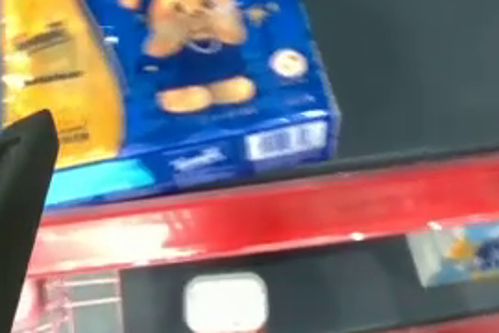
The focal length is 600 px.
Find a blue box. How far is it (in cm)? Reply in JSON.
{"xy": [158, 43], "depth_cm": 29.8}
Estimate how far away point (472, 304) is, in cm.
69.5
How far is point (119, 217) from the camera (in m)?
0.311
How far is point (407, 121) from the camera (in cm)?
33.0
